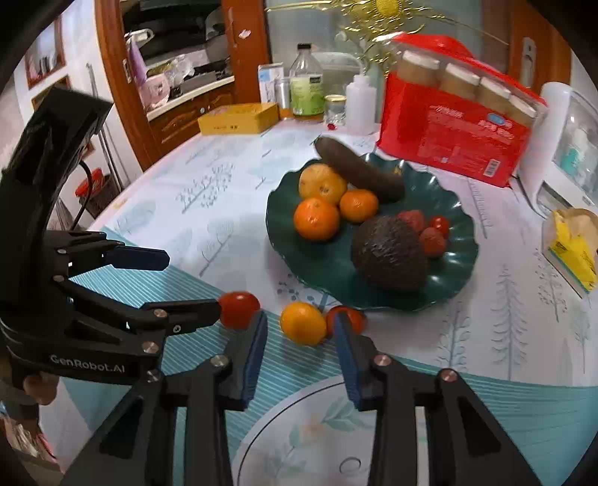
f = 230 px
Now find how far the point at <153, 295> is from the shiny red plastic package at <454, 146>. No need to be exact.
47 centimetres
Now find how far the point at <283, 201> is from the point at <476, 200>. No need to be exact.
30 centimetres
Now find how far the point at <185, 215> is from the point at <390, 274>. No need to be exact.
27 centimetres
